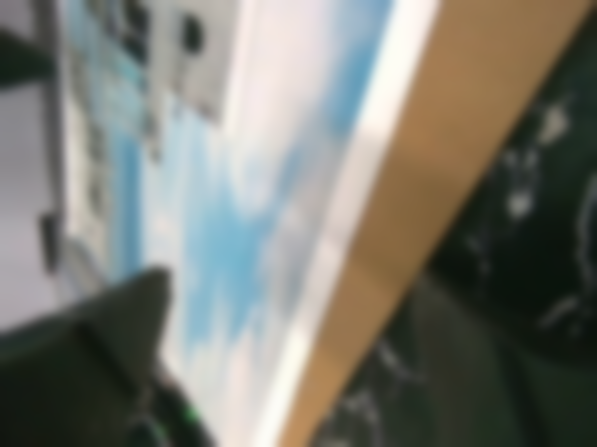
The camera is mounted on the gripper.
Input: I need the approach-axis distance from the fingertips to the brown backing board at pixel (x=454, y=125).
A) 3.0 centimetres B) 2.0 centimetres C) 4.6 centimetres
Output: B
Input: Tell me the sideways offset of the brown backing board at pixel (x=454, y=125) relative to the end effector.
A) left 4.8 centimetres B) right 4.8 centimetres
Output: B
